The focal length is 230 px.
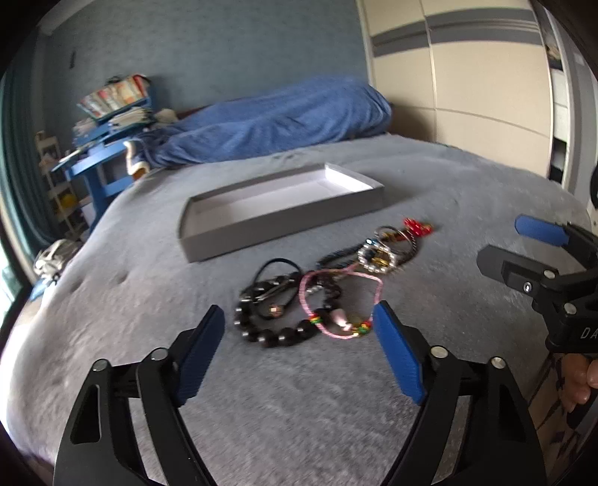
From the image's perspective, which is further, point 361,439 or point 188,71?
point 188,71

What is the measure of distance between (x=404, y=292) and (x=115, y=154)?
1.71m

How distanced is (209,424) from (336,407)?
0.08 m

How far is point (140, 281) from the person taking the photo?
24.8 cm

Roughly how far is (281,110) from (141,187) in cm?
79.3

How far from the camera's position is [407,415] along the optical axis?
9.3cm

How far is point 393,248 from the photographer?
0.801ft

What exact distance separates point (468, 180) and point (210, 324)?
22.83 inches

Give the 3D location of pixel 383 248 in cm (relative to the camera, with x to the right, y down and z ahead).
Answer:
(8.8, 0.2, 23.0)

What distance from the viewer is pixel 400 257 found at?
22.7 centimetres

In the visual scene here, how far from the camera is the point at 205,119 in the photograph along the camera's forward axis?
3.654 feet

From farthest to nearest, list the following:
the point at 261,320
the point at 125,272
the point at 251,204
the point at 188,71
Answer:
the point at 188,71 → the point at 251,204 → the point at 125,272 → the point at 261,320

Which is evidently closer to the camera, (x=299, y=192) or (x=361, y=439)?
(x=361, y=439)

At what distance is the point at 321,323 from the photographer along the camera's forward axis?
0.538ft

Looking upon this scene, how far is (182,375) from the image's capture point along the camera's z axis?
6.2cm

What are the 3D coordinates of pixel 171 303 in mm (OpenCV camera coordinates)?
(-133, 59, 208)

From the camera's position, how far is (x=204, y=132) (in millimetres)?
973

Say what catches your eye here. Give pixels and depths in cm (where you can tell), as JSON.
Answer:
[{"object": "shallow grey box", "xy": [283, 221], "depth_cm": 28.1}, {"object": "pink cord bracelet", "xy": [342, 299]}, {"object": "red bead charm", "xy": [415, 226], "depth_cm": 26.0}, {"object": "black bead bracelet", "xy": [272, 332]}]
